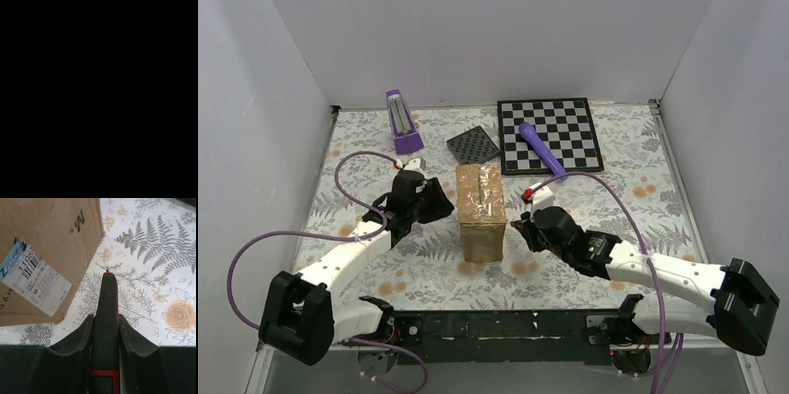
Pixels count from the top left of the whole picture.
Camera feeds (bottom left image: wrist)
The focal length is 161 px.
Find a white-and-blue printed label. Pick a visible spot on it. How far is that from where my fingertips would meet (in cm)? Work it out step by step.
Where the fingertips would meet: at (106, 318), depth ≈ 14.9 cm
White-and-blue printed label: at (32, 279), depth ≈ 14.6 cm
Forward = object depth - fingertip depth = 14.6 - 14.9 = -0.3 cm
Right of the fingertips ≈ -6.7 cm
Down from the fingertips ≈ -3.5 cm
Distance = √(forward² + right² + down²) = √((-0.3)² + (-6.7)² + (-3.5)²) = 7.6 cm
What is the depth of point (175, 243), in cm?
26.5
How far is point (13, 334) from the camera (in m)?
0.257
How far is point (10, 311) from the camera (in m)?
0.139
